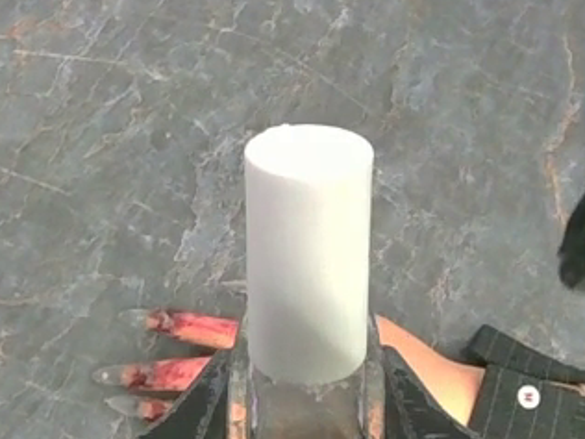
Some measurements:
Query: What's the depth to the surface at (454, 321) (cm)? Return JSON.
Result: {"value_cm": 46.3}
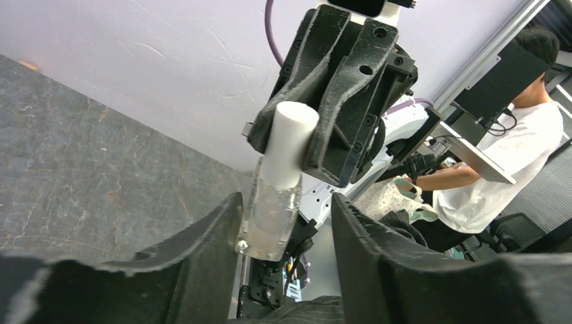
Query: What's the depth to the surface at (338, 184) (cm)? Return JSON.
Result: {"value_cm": 17.5}
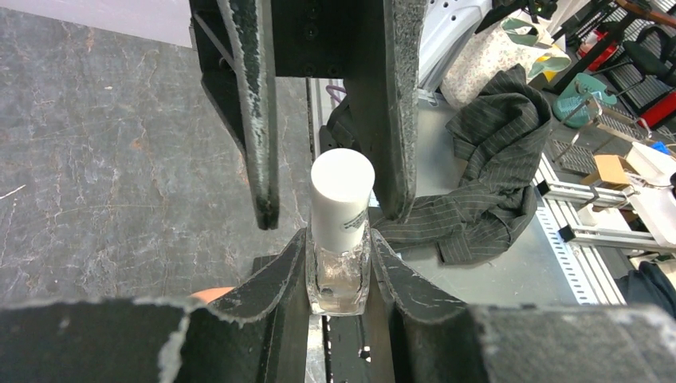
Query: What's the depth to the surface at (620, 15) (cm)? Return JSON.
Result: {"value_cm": 311.7}
